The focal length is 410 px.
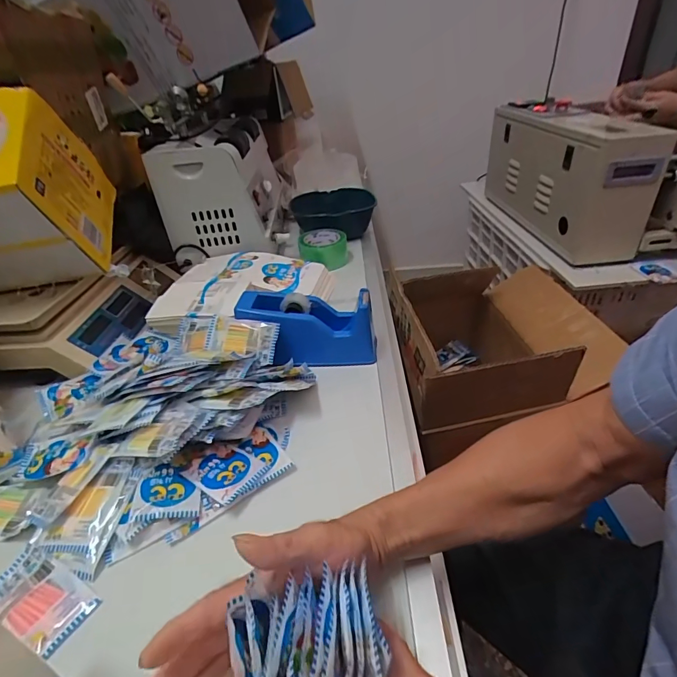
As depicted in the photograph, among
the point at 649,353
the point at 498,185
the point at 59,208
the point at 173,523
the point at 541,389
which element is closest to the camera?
the point at 649,353

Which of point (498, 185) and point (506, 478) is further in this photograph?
point (498, 185)

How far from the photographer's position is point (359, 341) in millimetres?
596

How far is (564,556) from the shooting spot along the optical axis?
0.47 meters

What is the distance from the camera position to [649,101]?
1051 millimetres

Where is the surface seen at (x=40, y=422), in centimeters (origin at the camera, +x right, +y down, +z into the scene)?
(-40.3, 11.4, 55.9)

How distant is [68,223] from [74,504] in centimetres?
38.9

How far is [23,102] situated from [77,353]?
1.106 ft

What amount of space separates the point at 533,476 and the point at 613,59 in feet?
6.62

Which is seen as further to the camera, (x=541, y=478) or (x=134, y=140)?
(x=134, y=140)

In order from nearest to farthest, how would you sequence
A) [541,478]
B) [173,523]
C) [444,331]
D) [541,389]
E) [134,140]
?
[541,478] < [173,523] < [541,389] < [134,140] < [444,331]

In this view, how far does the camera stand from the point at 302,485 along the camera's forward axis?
24.11 inches

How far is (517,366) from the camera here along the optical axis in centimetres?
59.5

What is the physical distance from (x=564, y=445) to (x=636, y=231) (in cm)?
74.8

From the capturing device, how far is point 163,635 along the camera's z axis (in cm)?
25.5

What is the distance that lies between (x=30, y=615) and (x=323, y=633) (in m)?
0.29

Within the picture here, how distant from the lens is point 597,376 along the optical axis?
68.2 centimetres

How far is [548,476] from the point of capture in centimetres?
34.8

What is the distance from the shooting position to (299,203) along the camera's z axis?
1057mm

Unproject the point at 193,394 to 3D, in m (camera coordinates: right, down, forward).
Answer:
(-0.171, 0.066, 0.487)

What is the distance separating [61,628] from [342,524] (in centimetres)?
25.8

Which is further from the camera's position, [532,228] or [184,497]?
[532,228]

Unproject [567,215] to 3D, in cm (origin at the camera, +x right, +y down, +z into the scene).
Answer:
(49.6, -26.6, 89.6)
